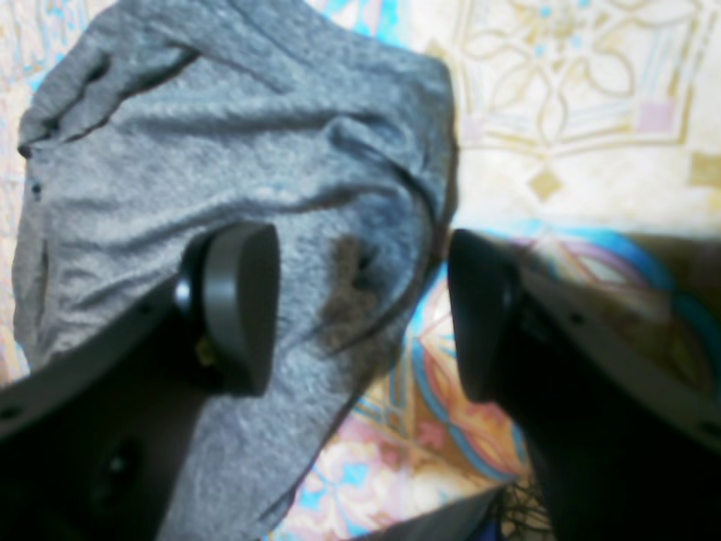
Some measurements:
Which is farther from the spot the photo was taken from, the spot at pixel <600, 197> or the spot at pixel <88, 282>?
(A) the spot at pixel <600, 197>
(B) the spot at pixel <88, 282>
B

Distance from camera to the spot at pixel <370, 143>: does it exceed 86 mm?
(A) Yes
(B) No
A

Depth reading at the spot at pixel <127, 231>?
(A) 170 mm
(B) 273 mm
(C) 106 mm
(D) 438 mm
B

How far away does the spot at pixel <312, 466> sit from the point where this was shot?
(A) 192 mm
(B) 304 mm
A

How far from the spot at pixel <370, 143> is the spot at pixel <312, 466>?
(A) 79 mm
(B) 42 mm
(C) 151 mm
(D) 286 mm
C

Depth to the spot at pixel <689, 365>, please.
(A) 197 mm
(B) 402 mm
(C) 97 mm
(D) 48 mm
C

